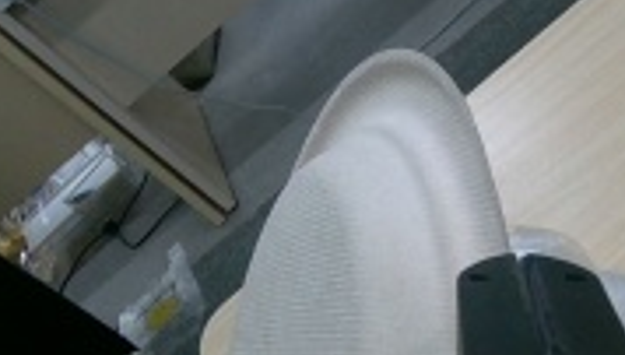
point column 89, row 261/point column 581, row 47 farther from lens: point column 89, row 261
